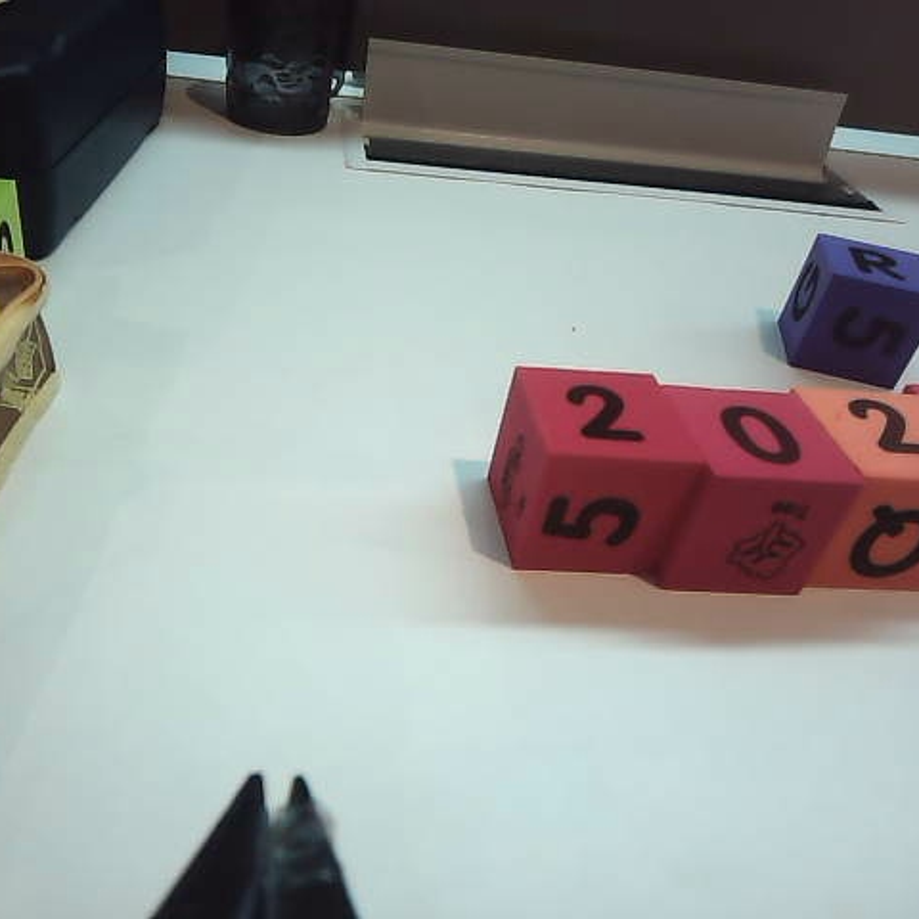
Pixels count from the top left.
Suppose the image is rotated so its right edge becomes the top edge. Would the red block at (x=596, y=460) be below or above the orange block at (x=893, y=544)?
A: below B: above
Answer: A: below
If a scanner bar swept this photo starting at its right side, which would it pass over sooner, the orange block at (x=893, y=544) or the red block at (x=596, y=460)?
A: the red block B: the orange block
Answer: B: the orange block
